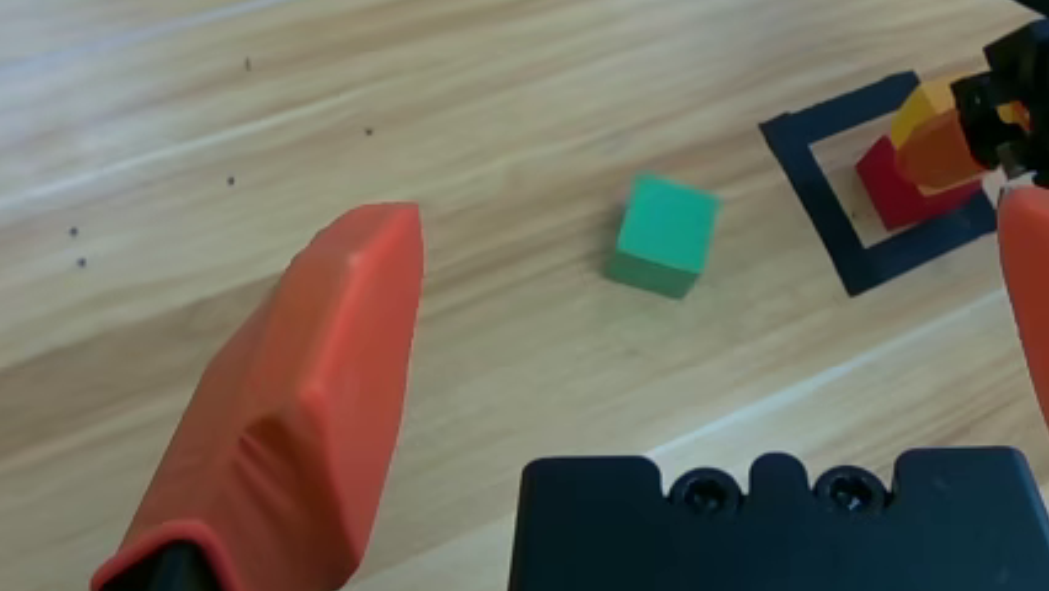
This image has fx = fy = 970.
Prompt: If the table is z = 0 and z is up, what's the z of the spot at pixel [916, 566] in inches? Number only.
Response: 14.6

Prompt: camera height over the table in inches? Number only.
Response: 17.5

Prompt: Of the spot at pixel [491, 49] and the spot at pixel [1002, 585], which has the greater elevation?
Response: spot at pixel [1002, 585]

